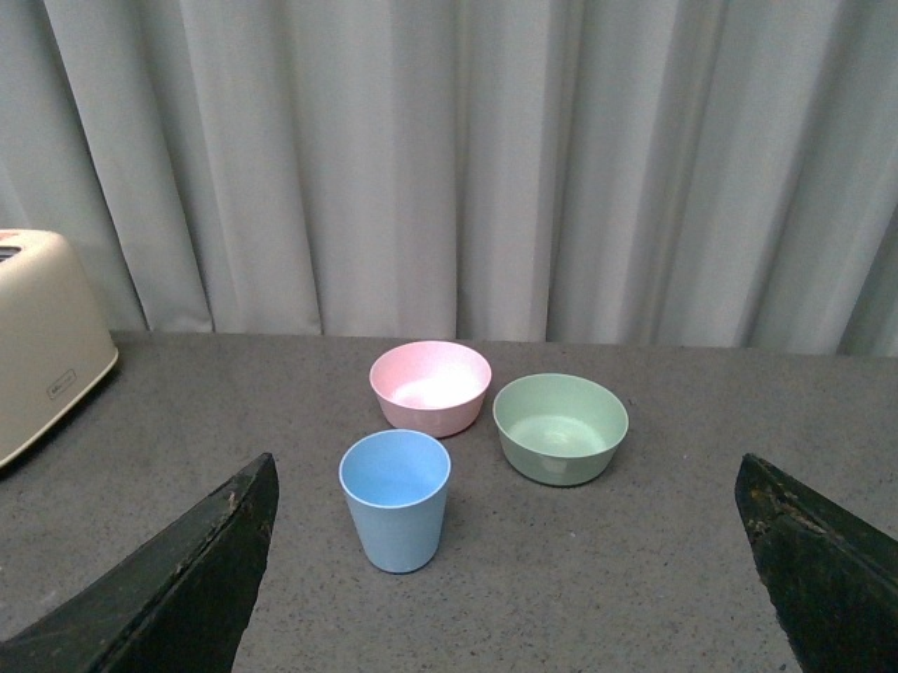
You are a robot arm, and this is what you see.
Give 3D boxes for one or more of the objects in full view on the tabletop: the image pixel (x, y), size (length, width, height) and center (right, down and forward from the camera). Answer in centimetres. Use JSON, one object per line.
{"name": "blue cup", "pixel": [394, 481], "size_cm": [7.7, 7.4, 8.2], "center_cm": [-3.9, 12.6, 41.3]}

